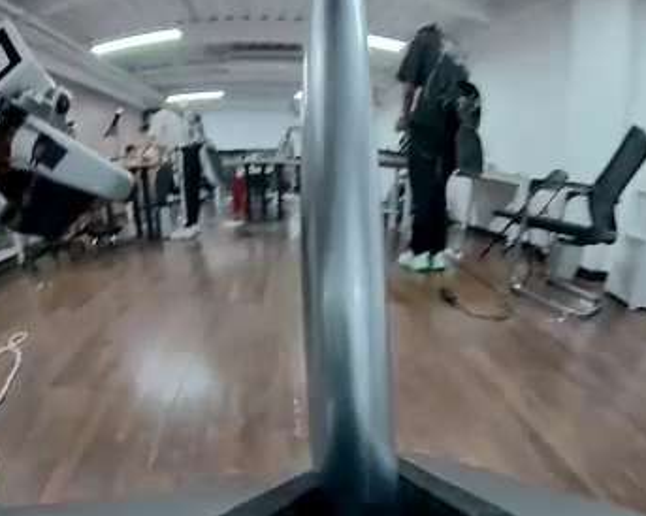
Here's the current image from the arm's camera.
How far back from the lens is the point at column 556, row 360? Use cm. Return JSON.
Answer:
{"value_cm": 71.4}
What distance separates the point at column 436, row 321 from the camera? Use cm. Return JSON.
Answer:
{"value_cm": 102.7}
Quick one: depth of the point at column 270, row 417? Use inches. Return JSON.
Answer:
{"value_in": 23.8}
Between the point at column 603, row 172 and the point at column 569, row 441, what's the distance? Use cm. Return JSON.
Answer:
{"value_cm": 111.0}
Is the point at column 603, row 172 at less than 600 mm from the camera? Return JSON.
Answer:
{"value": false}
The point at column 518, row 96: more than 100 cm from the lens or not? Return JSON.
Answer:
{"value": true}
